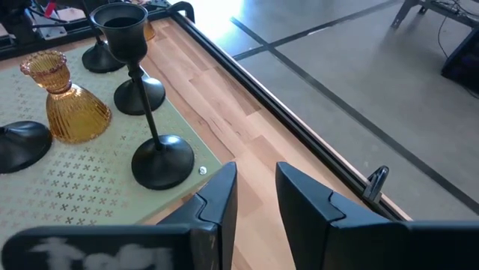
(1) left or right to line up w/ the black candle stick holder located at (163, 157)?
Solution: left
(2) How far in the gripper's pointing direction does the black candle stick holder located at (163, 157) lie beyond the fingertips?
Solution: 13.3 centimeters
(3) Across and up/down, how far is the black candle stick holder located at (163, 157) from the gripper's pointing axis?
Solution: 8.9 centimeters left, then 5.5 centimeters down
